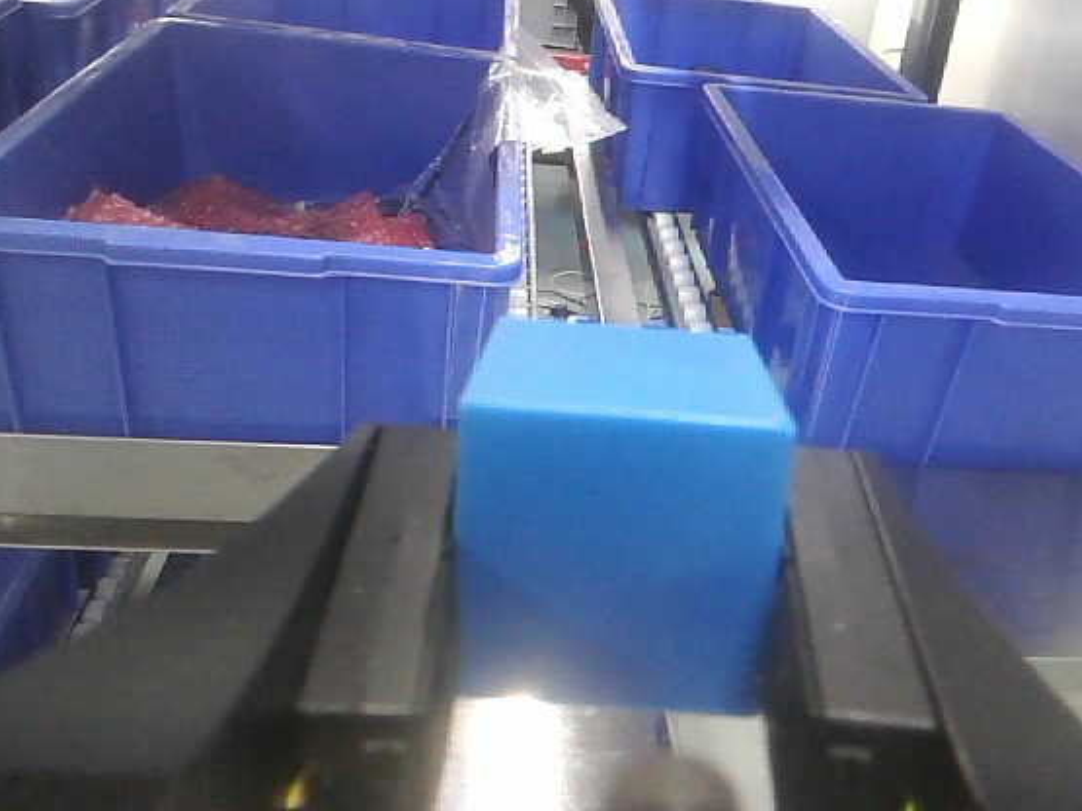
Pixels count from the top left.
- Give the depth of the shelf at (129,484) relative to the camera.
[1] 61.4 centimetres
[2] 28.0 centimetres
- 1
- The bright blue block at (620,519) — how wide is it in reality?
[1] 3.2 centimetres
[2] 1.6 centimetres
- 1
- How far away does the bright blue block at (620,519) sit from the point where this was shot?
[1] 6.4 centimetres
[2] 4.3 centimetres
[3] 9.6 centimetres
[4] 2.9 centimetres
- 3
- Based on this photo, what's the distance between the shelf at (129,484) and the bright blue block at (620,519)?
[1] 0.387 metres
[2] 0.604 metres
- 2
